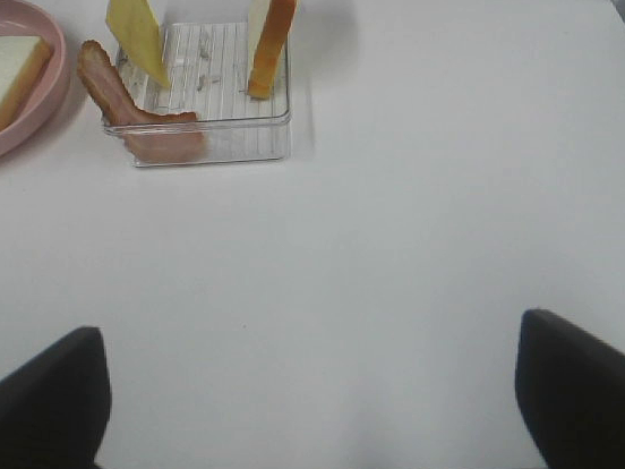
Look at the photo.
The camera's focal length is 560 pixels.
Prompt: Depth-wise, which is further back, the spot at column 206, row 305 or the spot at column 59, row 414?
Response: The spot at column 206, row 305.

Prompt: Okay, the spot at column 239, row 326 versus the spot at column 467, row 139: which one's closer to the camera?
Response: The spot at column 239, row 326.

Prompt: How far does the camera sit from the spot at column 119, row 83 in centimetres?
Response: 40.5 cm.

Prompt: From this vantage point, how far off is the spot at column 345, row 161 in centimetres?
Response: 43.1 cm.

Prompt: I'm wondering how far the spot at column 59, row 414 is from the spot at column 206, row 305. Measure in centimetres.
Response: 27.3 cm.

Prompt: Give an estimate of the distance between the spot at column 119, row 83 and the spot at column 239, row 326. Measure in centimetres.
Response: 19.7 cm.

